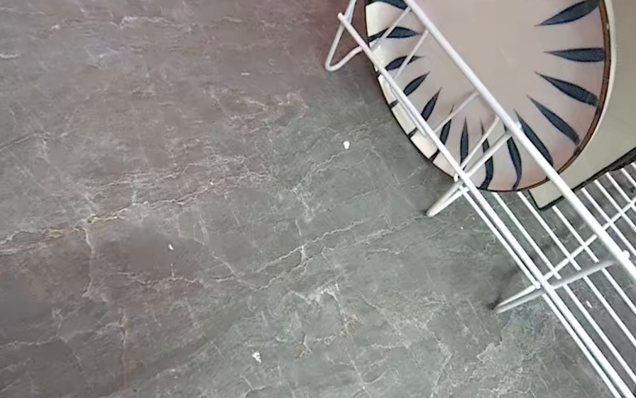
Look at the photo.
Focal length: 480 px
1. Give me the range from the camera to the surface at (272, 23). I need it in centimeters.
43.2
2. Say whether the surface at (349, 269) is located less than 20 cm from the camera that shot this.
no
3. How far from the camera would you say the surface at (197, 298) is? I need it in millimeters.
279
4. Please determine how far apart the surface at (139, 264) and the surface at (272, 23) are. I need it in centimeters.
25.2
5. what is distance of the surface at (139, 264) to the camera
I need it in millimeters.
273
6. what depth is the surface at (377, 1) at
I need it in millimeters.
400
